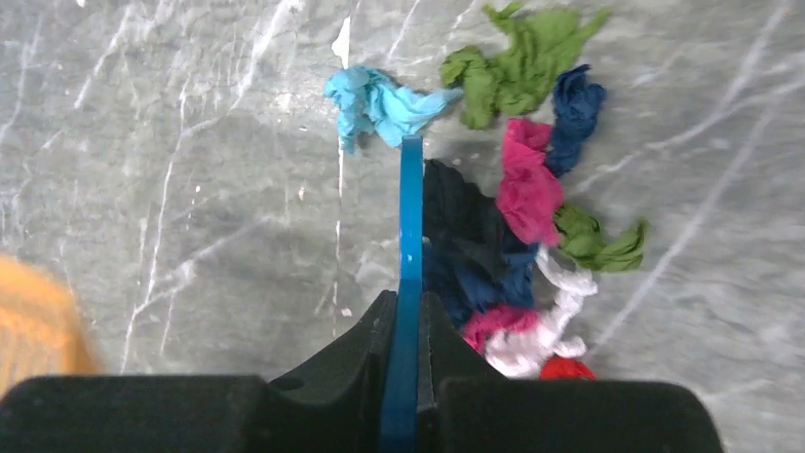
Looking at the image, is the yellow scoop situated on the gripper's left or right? Left.
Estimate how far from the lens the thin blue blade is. 89 millimetres.
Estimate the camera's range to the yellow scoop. 169 millimetres.
